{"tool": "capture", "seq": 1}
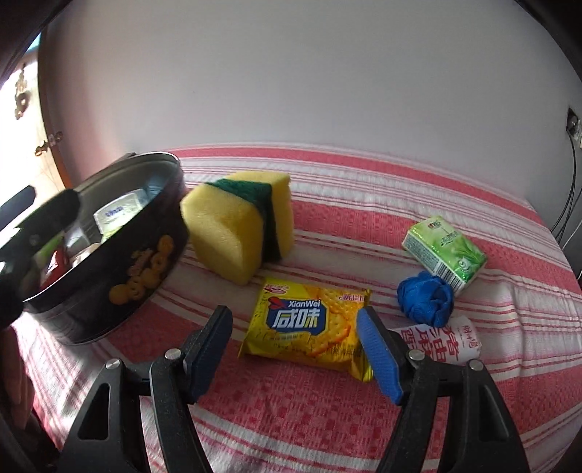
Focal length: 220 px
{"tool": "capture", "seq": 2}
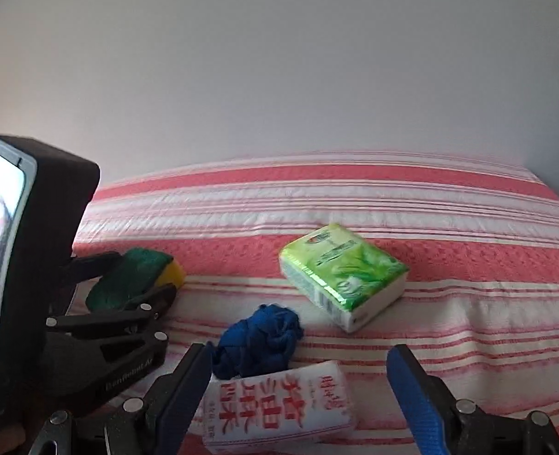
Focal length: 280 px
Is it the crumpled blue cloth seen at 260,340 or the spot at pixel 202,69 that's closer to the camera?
the crumpled blue cloth seen at 260,340
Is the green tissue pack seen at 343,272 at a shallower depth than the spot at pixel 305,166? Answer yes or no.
yes
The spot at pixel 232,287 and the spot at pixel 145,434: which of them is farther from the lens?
the spot at pixel 232,287
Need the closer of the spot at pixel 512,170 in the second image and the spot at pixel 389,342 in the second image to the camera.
the spot at pixel 389,342 in the second image
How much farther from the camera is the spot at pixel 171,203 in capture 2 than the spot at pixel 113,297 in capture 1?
7.8 inches
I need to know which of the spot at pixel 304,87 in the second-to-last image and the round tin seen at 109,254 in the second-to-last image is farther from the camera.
the spot at pixel 304,87 in the second-to-last image
